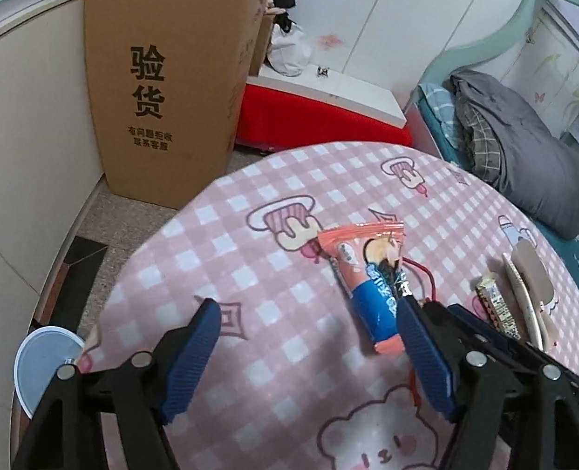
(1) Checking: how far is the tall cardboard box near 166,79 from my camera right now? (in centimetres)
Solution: Approximately 60.4 centimetres
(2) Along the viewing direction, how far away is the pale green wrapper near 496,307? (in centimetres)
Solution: Approximately 18.4 centimetres
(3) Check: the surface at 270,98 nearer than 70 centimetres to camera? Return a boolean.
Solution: False
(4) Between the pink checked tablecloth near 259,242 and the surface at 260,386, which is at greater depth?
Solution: The pink checked tablecloth near 259,242
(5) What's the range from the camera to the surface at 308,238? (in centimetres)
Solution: Approximately 18.7 centimetres
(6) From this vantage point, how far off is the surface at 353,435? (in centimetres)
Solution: Approximately 12.0 centimetres
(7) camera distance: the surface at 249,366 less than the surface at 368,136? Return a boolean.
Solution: True
